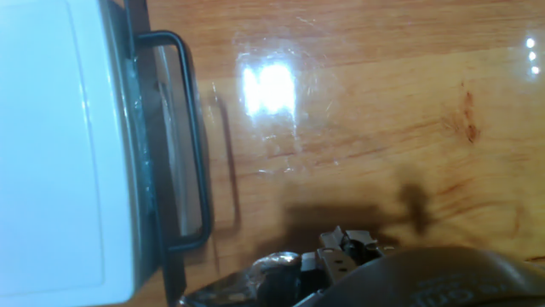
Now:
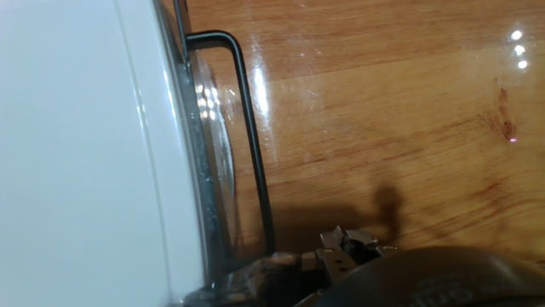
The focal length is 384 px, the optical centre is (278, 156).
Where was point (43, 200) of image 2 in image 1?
[1, 172]
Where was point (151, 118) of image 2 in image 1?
[92, 105]
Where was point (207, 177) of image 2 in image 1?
[147, 160]
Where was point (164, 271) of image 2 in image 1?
[99, 238]
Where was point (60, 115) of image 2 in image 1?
[17, 100]
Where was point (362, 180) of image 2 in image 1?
[327, 174]
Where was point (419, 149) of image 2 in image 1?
[383, 148]
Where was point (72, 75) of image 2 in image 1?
[28, 67]
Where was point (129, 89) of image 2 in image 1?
[74, 80]
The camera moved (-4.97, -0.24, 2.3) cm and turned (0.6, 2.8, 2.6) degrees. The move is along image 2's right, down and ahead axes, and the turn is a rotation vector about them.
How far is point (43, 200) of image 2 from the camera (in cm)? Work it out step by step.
Match in image 1: (1, 172)
Lens distortion: small
Without the rotation = (1, 172) rotated by (-0.6, -2.8, -2.6) degrees = (-28, 190)
Disparity in x = -28 - 43 = -71 px
Pixels from centre = -28 - 278 = -306 px
Depth = (focal length * move right - pixels from centre * move ahead) / disparity = (384 * (-4.97) - (-306) * 2.3) / (-71) = (-1908.48 - (-703.8)) / (-71) = -1204.68 / (-71) = 17.0 cm
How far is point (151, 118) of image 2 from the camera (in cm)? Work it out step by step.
Match in image 1: (92, 105)
Lens distortion: small
Without the rotation = (92, 105) rotated by (-0.6, -2.8, -2.6) degrees = (66, 117)
Disparity in x = 66 - 151 = -85 px
Pixels from centre = 66 - 278 = -212 px
Depth = (focal length * move right - pixels from centre * move ahead) / disparity = (384 * (-4.97) - (-212) * 2.3) / (-85) = (-1908.48 - (-487.6)) / (-85) = -1420.88 / (-85) = 16.7 cm
